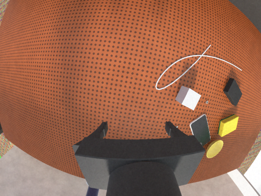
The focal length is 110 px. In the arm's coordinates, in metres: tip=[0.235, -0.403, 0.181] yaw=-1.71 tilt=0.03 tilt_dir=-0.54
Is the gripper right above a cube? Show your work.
Cube: pixel (188, 97)
Going straight down, the gripper lands at: (133, 100)
Gap right in the picture ≈ 0.150 m
Gap up in the picture ≈ 0.023 m
Picture right, in the arm's axes = (cos(yaw), sin(yaw)) = (cos(-1.71), sin(-1.71)) = (-0.139, -0.990)
Picture up, in the arm's axes = (-sin(yaw), cos(yaw)) = (0.990, -0.139)
Move = gap right · picture right + gap up · picture up = 0.150 · (-0.139, -0.990) + 0.023 · (0.990, -0.139) = (0.002, -0.152) m
Target = tip + move = (0.235, -0.403) + (0.002, -0.152) = (0.237, -0.555) m
Distance to move = √(0.002² + (-0.152)²) = 0.152 m
Lined up (within 0.02 m)? 0.152 ≥ 0.02, so no
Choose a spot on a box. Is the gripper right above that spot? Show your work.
Box: pixel (233, 91)
Going straight down, the gripper lands at: (133, 100)
Gap right in the picture ≈ 0.388 m
Gap up in the picture ≈ 0.042 m
Picture right, in the arm's axes = (cos(yaw), sin(yaw)) = (cos(-1.71), sin(-1.71)) = (-0.139, -0.990)
Picture up, in the arm's axes = (-sin(yaw), cos(yaw)) = (0.990, -0.139)
Move = gap right · picture right + gap up · picture up = 0.388 · (-0.139, -0.990) + 0.042 · (0.990, -0.139) = (-0.012, -0.390) m
Target = tip + move = (0.235, -0.403) + (-0.012, -0.390) = (0.223, -0.793) m
Distance to move = √((-0.012)² + (-0.390)²) = 0.390 m
Lined up (within 0.02 m)? 0.390 ≥ 0.02, so no
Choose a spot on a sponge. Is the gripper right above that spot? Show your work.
Sponge: pixel (227, 125)
Going straight down, the gripper lands at: (133, 100)
Gap right in the picture ≈ 0.400 m
Gap up in the picture ≈ -0.100 m
Picture right, in the arm's axes = (cos(yaw), sin(yaw)) = (cos(-1.71), sin(-1.71)) = (-0.139, -0.990)
Picture up, in the arm's axes = (-sin(yaw), cos(yaw)) = (0.990, -0.139)
Move = gap right · picture right + gap up · picture up = 0.400 · (-0.139, -0.990) + (-0.100) · (0.990, -0.139) = (-0.155, -0.382) m
Target = tip + move = (0.235, -0.403) + (-0.155, -0.382) = (0.080, -0.785) m
Distance to move = √((-0.155)² + (-0.382)²) = 0.412 m
Lined up (within 0.02 m)? 0.412 ≥ 0.02, so no
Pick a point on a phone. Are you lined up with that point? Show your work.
Phone: pixel (200, 129)
Going straight down, the gripper lands at: (133, 100)
Gap right in the picture ≈ 0.261 m
Gap up in the picture ≈ -0.114 m
Picture right, in the arm's axes = (cos(yaw), sin(yaw)) = (cos(-1.71), sin(-1.71)) = (-0.139, -0.990)
Picture up, in the arm's axes = (-sin(yaw), cos(yaw)) = (0.990, -0.139)
Move = gap right · picture right + gap up · picture up = 0.261 · (-0.139, -0.990) + (-0.114) · (0.990, -0.139) = (-0.149, -0.243) m
Target = tip + move = (0.235, -0.403) + (-0.149, -0.243) = (0.086, -0.646) m
Distance to move = √((-0.149)² + (-0.243)²) = 0.285 m
Lined up (within 0.02 m)? 0.285 ≥ 0.02, so no
